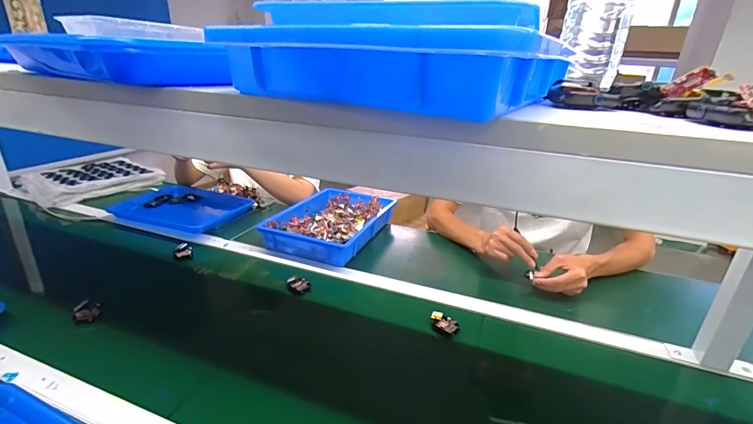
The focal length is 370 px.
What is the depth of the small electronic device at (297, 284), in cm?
78.0
